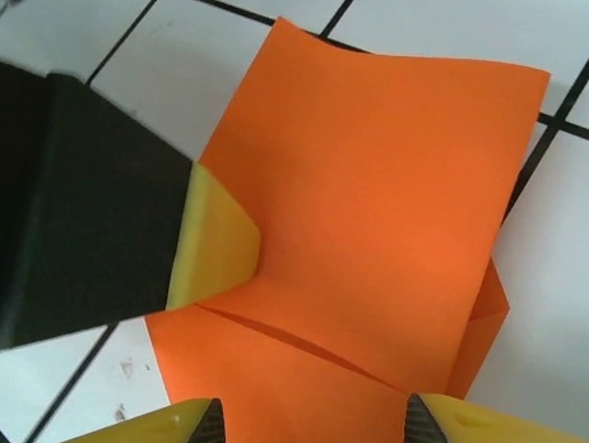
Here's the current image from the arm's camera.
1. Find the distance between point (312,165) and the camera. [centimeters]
16
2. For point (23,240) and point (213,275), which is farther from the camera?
point (213,275)
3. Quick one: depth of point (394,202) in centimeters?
15
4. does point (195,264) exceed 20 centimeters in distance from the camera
No
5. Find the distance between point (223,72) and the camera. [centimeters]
22
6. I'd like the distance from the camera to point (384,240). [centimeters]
15
